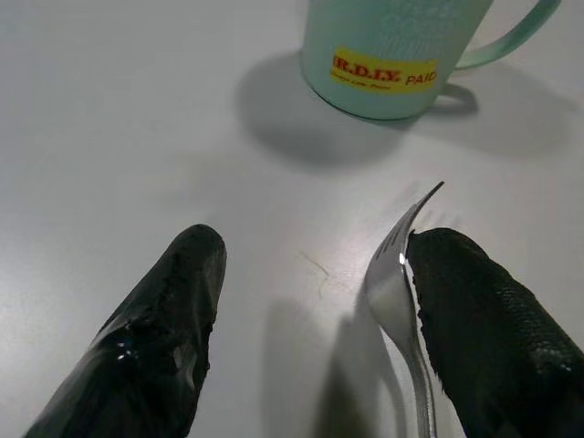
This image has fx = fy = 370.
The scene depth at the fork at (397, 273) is 5 inches.
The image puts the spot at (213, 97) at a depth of 7 inches.
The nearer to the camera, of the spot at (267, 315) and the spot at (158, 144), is the spot at (267, 315).
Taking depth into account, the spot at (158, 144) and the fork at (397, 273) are 4 inches apart.
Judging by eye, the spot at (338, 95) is 7 inches from the camera.
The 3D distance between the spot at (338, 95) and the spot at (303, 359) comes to 5 inches.
